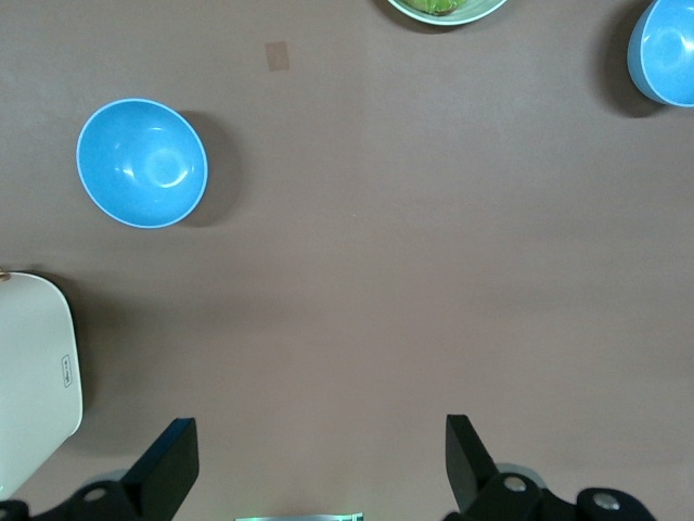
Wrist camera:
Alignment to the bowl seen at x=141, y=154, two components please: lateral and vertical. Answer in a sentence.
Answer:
You'd go 9.2 inches to the left and 6.4 inches up.
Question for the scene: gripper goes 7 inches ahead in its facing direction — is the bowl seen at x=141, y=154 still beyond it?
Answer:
Yes.
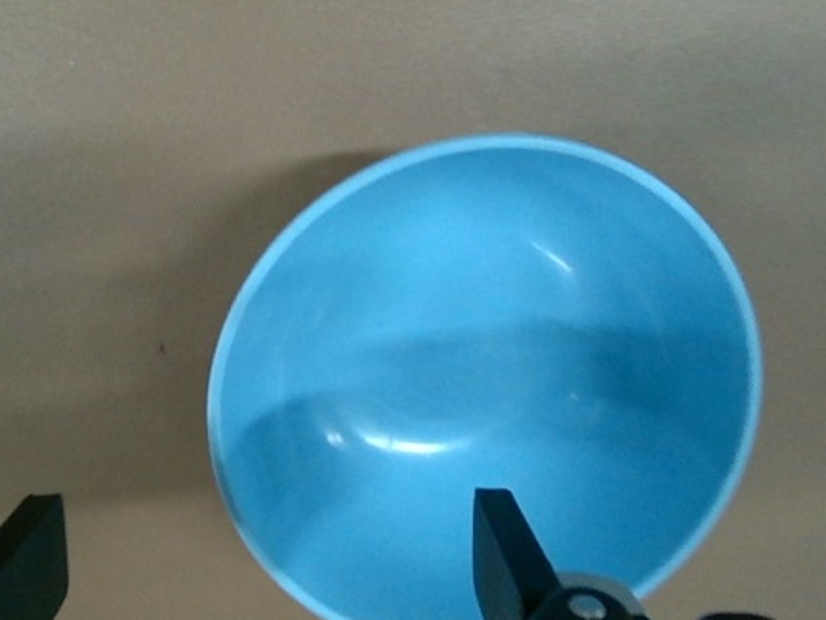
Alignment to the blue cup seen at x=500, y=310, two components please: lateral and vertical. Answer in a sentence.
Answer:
You'd go 2.5 inches to the right and 1.3 inches up.
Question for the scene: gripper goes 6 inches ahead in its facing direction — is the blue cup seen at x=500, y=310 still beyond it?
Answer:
No.
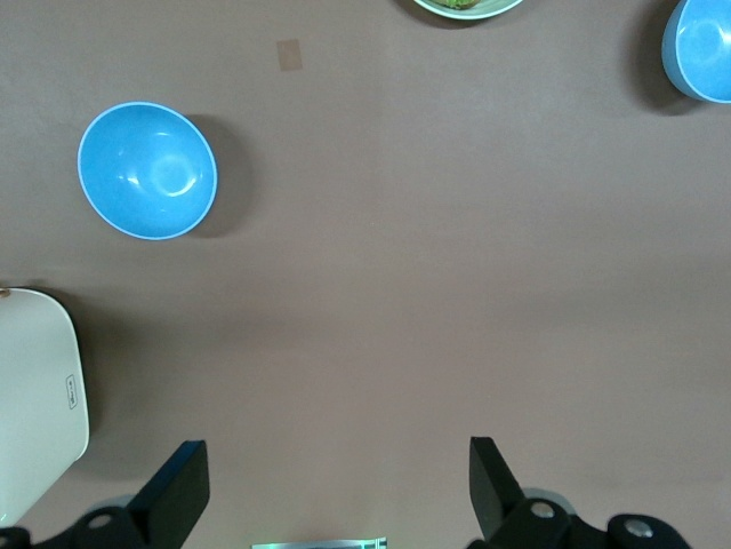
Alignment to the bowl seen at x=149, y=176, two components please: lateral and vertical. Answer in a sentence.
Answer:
You'd go 9.2 inches to the left and 5.8 inches up.
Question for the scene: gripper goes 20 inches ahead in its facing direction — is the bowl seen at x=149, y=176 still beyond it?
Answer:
No.
